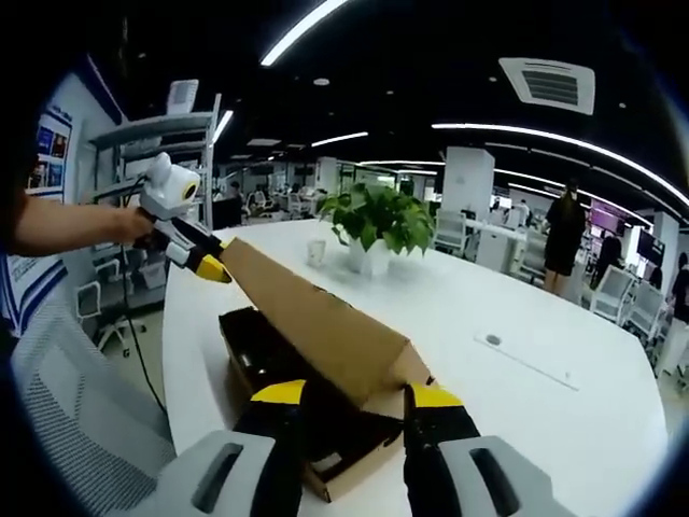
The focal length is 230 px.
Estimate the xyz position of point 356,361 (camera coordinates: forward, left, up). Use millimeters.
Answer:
(104, -1, -41)

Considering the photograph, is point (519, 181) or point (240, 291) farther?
point (519, 181)

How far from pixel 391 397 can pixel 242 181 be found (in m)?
6.697

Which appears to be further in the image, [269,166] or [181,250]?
[269,166]

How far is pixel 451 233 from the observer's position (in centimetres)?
308.1

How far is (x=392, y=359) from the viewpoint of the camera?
0.328 ft

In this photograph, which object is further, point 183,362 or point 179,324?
point 179,324

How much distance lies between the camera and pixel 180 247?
0.700 ft

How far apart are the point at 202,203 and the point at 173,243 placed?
84.09 inches

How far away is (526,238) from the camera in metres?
2.342

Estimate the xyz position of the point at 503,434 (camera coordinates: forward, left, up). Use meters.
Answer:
(0.215, -0.213, -0.226)

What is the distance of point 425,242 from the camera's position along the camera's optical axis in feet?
2.215

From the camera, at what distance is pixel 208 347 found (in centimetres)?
35.3

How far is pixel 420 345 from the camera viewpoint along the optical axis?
0.427 m

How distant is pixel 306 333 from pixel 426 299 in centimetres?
54.4

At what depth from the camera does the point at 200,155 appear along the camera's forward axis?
8.359 ft

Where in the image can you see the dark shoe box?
(282, 372)

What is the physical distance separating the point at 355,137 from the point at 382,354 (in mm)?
5904
